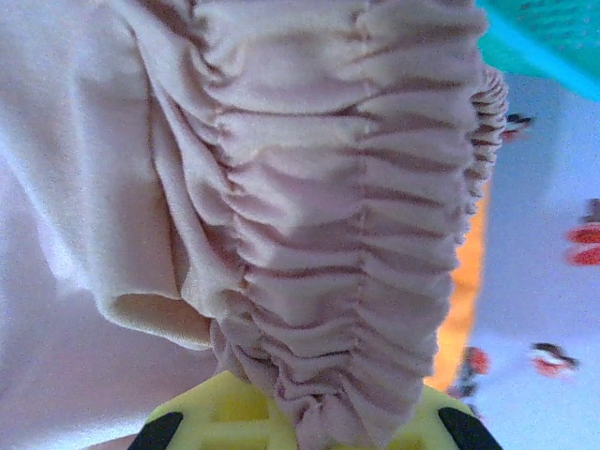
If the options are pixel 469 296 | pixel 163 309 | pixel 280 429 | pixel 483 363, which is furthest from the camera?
pixel 483 363

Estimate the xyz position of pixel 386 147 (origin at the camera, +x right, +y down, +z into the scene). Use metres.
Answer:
(0.014, -0.013, 0.059)

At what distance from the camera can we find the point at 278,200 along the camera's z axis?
0.207 ft

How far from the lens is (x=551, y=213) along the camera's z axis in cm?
39.7

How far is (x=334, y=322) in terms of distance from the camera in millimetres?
64

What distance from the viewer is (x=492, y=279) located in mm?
443

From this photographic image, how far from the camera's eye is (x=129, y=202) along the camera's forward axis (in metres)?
0.08

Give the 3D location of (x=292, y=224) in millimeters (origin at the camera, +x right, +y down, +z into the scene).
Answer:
(-2, 0, 63)

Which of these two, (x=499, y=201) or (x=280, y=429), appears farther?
(x=499, y=201)

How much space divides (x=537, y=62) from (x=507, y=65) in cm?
6.1

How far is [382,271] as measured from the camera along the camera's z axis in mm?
62

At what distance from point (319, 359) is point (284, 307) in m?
0.01

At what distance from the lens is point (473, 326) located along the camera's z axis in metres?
0.46

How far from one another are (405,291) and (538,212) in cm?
42.6

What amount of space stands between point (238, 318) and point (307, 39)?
52 mm

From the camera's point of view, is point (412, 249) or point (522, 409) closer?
point (412, 249)

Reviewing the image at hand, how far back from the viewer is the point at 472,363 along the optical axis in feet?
1.49

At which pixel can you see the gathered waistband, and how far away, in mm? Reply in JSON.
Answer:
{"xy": [319, 187], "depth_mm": 62}
